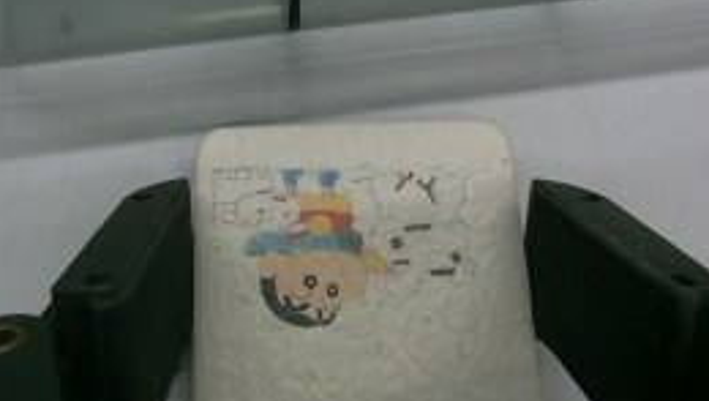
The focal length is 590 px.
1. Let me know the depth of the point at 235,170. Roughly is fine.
I'd say 9 cm.
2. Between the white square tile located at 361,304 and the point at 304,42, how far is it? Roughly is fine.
The distance is about 6 cm.
